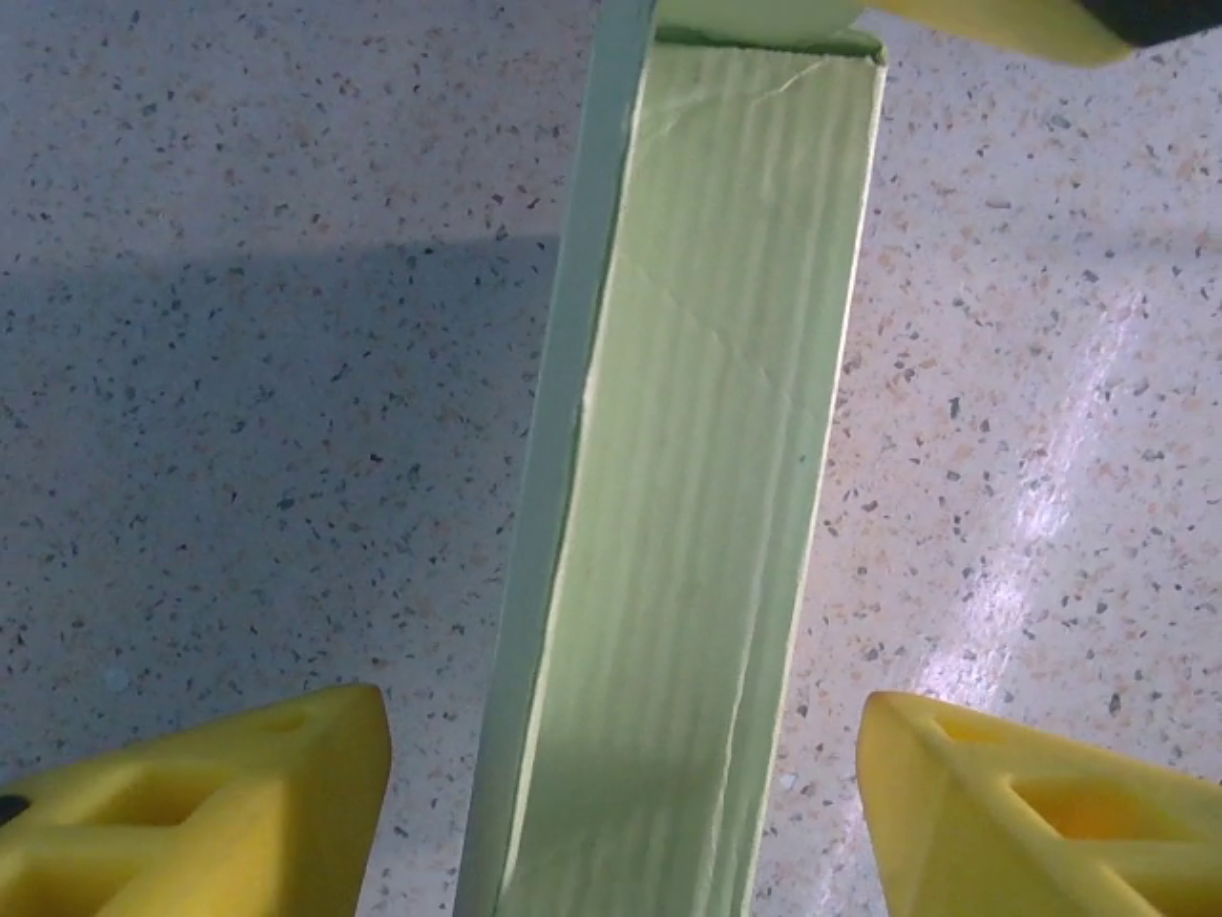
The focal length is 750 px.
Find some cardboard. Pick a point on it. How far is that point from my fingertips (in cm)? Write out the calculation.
Where the fingertips would meet: pixel (621, 730), depth ~ 9.3 cm
Cardboard: pixel (684, 400), depth ~ 9.7 cm
Ahead = object depth - fingertip depth = 9.7 - 9.3 = 0.4 cm
Right of the fingertips ~ 0.8 cm
Down from the fingertips ~ -4.2 cm
Straight-line distance = sqrt(ahead**2 + right**2 + down**2) = sqrt(0.4**2 + 0.8**2 + (-4.2)**2) = 4.3 cm
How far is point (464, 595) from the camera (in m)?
0.205
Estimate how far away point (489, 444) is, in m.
0.205
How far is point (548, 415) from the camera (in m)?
0.095
